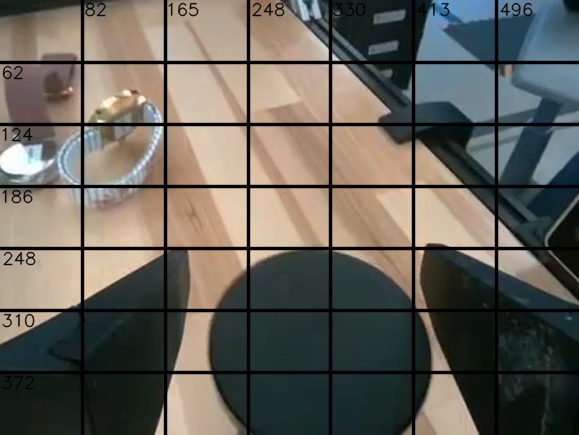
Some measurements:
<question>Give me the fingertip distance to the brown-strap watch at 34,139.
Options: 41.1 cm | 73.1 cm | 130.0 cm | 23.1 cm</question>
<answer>23.1 cm</answer>
